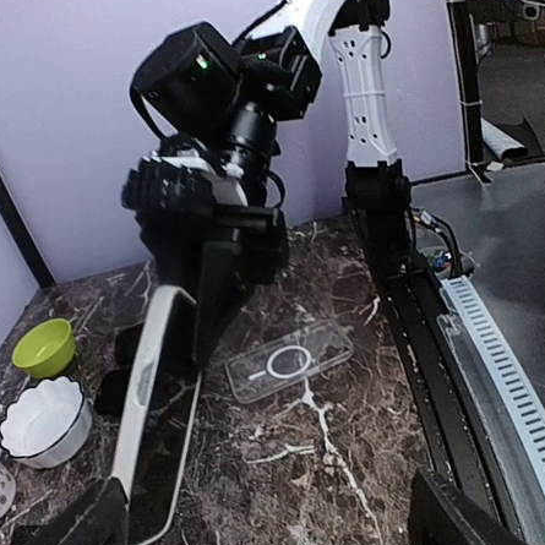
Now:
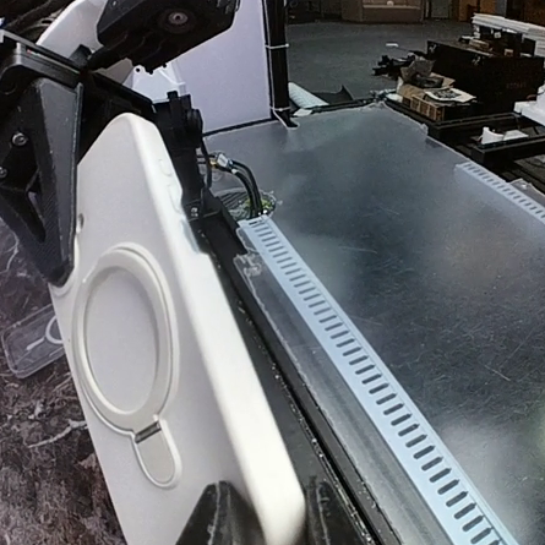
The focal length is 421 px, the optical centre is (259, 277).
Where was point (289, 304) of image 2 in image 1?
[482, 364]
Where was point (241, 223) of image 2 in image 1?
[444, 283]
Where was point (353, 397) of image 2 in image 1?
[524, 452]
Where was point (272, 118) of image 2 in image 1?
[467, 171]
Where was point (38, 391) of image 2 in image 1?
[259, 416]
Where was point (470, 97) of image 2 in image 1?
out of view
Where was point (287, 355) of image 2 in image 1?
[476, 411]
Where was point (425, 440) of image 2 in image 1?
out of view
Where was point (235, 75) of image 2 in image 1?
[434, 129]
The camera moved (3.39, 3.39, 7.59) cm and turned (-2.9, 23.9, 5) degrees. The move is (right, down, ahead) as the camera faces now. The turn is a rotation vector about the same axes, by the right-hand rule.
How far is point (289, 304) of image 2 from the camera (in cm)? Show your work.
In image 1: (482, 364)
Lens distortion: too large to triangulate
Depth by eye ≈ 40.5 cm
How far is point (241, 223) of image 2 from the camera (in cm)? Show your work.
In image 1: (444, 283)
Lens distortion: too large to triangulate
Depth by eye ≈ 51.9 cm
